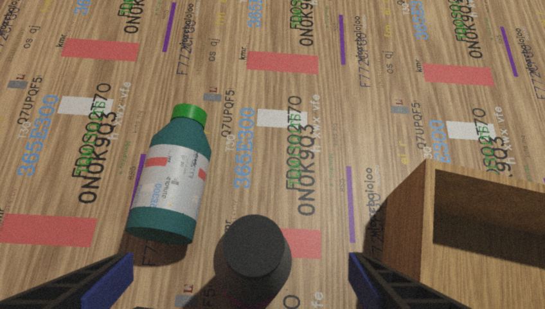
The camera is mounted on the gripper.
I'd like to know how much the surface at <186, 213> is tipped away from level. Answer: About 52°.
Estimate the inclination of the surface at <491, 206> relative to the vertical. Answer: About 0°.
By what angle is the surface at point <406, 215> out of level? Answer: About 90°.
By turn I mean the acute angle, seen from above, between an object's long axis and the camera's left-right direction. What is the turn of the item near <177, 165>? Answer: About 83°.
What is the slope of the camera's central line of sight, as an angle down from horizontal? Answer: About 64°.
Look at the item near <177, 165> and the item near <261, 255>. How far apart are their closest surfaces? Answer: About 29 mm.
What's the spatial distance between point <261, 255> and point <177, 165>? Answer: About 132 mm.
